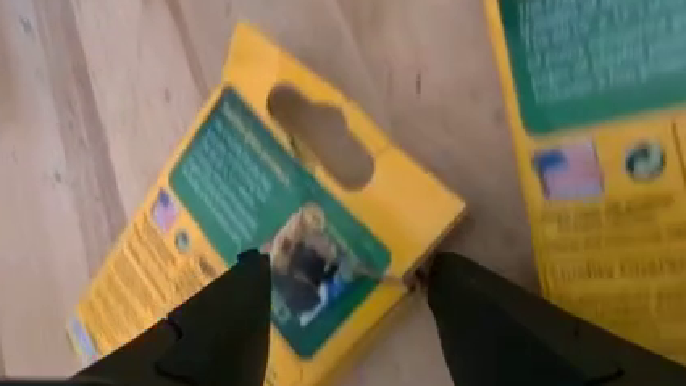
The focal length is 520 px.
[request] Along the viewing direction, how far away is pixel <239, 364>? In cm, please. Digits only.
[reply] 7.4
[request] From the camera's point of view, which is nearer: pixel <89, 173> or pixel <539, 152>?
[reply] pixel <539, 152>
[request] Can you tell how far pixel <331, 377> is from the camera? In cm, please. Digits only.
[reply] 11.5
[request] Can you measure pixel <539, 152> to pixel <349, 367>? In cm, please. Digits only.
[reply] 6.0
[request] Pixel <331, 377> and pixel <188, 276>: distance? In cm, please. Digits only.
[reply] 4.5
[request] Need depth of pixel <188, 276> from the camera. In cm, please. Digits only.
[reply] 13.2
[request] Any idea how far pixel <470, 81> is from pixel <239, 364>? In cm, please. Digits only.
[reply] 6.7
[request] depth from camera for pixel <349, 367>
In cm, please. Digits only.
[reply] 11.5
